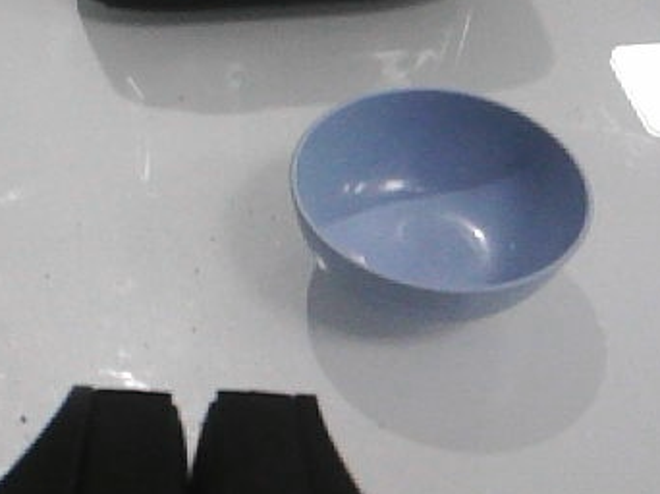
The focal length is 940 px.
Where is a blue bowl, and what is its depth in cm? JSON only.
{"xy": [444, 201], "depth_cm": 48.6}
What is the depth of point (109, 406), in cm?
11.0
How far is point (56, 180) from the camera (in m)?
0.52
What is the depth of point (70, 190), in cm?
51.4
